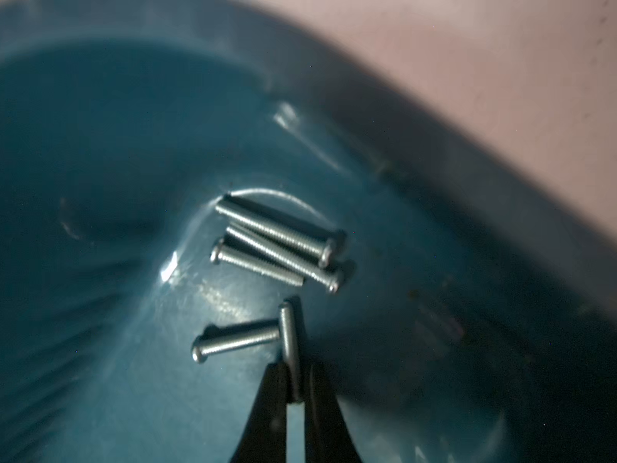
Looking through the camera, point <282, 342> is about 9.2cm away.
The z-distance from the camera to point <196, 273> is 9.4cm.
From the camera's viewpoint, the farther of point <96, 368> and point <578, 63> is point <96, 368>.
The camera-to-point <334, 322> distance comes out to 9.2cm.
